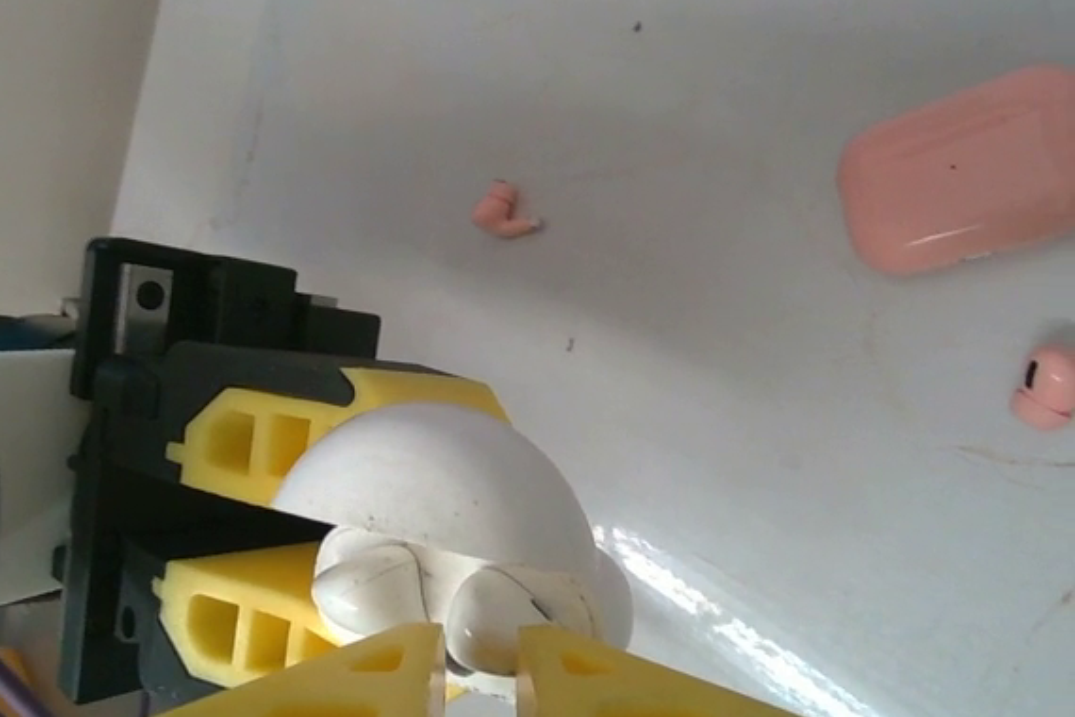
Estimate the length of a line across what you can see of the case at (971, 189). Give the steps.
Actual size: about 4.2 cm
Endpoints: (949, 98), (988, 254)
Size in pixels = sqrt((988 - 949)^2 + (254 - 98)^2) = 161 px
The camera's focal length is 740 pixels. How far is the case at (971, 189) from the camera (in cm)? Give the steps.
Distance = focal length * actual size / size in pixels = 740 * 4.2 / 161 = 19.3 cm
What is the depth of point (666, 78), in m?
0.273
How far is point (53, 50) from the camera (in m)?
0.601
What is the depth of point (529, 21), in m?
0.319
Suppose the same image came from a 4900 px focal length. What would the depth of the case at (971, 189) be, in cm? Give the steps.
Distance = focal length * actual size / size in pixels = 4900 * 4.2 / 161 = 127.8 cm
